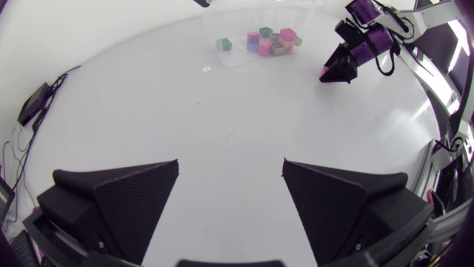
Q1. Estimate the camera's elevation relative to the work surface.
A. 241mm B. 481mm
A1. A. 241mm

